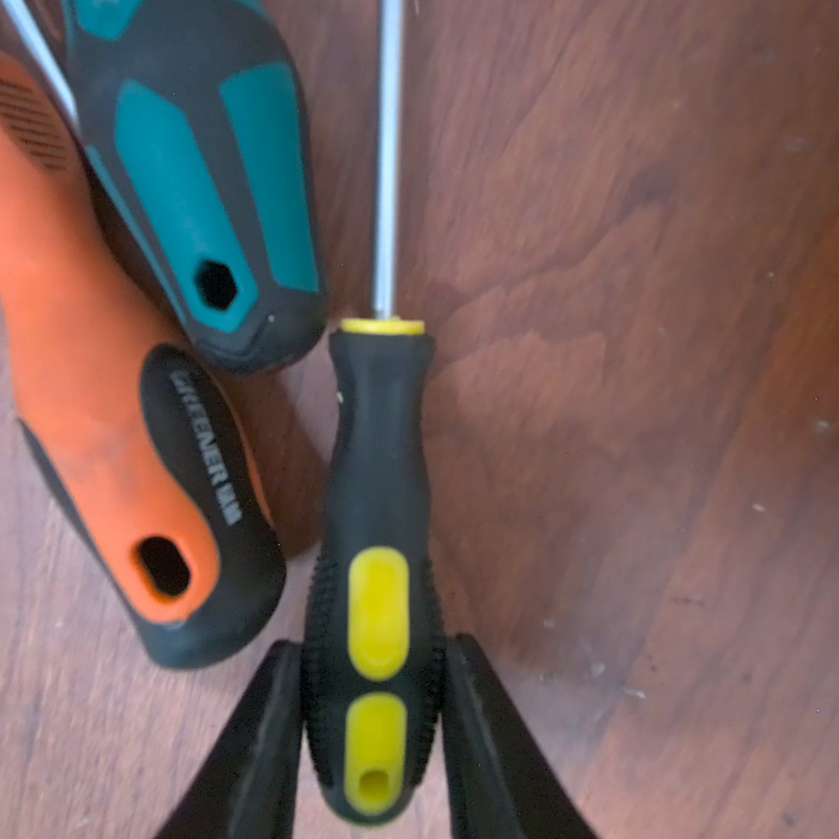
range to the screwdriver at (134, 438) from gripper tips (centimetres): 6.0
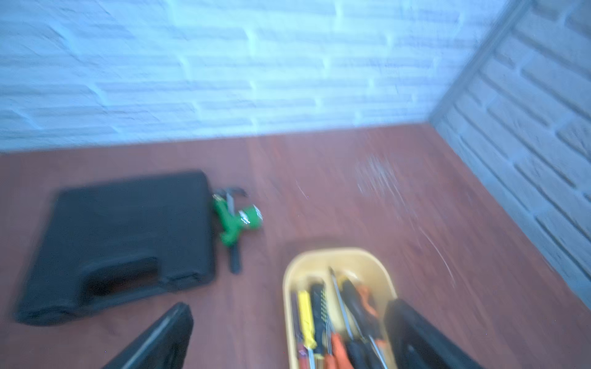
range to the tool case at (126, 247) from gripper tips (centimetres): 32.3
